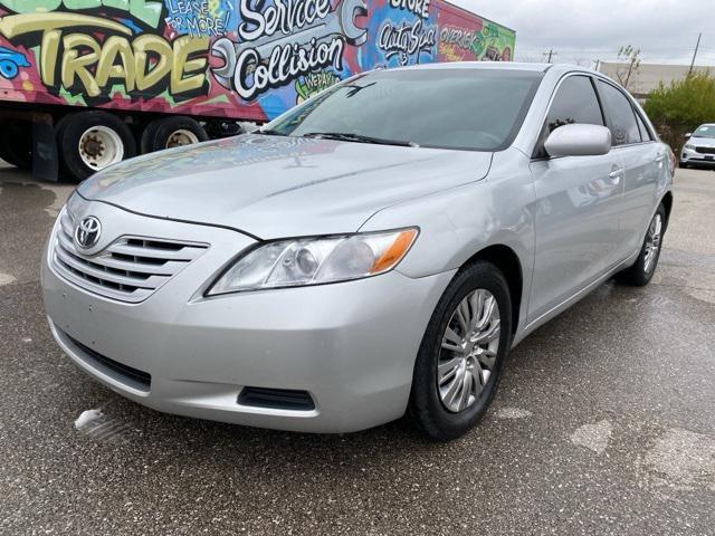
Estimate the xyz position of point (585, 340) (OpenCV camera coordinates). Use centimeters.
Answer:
(138, 44, 366)

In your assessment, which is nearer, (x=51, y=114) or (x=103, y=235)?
(x=103, y=235)

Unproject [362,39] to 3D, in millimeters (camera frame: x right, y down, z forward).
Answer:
(89, -4040, 10727)

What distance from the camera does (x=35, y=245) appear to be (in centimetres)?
512

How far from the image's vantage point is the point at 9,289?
3973mm

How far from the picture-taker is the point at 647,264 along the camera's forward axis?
4754 mm

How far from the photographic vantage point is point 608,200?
337 centimetres

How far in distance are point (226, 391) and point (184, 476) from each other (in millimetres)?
440

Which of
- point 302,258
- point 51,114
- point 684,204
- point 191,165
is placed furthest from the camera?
point 684,204

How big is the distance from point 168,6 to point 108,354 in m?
7.21

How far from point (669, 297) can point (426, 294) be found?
11.1ft

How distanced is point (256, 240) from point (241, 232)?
57 mm

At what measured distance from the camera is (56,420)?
244 cm

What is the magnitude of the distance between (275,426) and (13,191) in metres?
7.05

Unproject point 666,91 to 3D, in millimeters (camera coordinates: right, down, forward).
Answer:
(17854, -10235, 35062)

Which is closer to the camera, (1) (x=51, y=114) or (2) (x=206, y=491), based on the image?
(2) (x=206, y=491)

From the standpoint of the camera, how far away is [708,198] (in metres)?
11.5

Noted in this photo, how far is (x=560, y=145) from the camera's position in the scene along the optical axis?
8.87ft

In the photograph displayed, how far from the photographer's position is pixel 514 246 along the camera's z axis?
247 cm

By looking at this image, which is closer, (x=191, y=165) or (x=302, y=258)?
(x=302, y=258)

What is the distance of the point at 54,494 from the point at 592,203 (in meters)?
2.73

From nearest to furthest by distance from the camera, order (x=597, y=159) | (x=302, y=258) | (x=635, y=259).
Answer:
1. (x=302, y=258)
2. (x=597, y=159)
3. (x=635, y=259)

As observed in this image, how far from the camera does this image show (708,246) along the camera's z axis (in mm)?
6734
